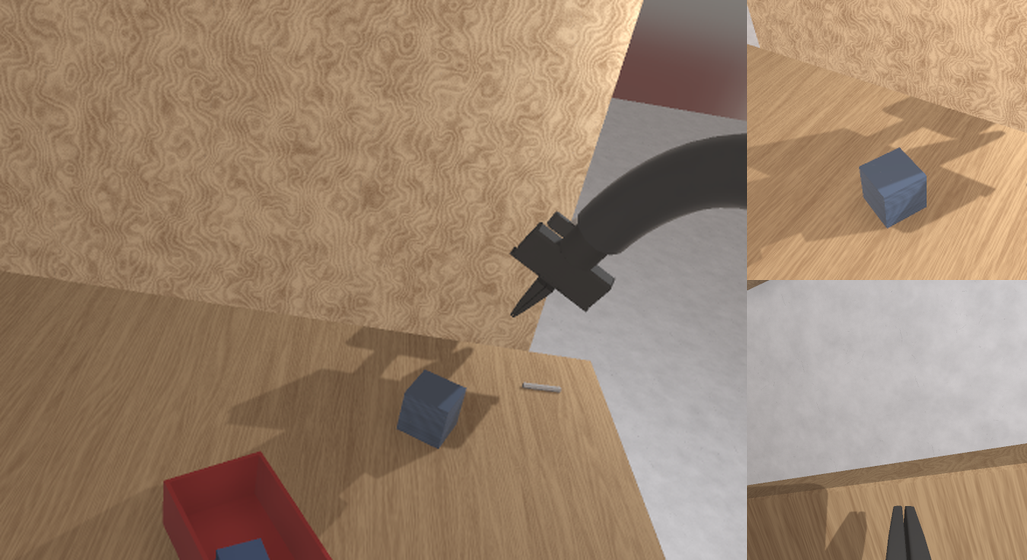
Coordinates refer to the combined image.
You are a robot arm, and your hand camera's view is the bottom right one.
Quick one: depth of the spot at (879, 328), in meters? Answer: Roughly 0.821 m from the viewpoint.
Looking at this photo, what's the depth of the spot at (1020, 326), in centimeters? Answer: Approximately 71.9 cm.
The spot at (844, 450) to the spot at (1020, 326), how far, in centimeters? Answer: My estimate is 50.4 cm.
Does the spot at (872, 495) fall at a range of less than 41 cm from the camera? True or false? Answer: true
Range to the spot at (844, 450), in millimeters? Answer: It's about 945 mm away.
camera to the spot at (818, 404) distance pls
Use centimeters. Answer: That's 93.5 cm.
